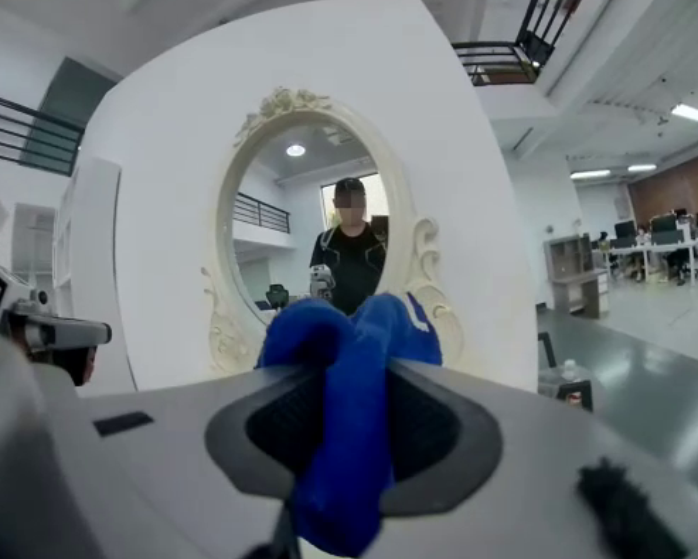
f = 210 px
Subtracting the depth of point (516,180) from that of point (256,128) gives -206.7 cm.
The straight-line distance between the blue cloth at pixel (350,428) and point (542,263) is 384.7 cm.
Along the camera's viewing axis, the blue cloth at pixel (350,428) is 7.6 cm out.
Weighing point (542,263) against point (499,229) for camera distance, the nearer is point (499,229).
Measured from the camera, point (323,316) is 8.3 cm away.
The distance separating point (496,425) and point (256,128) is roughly 68.4 cm.
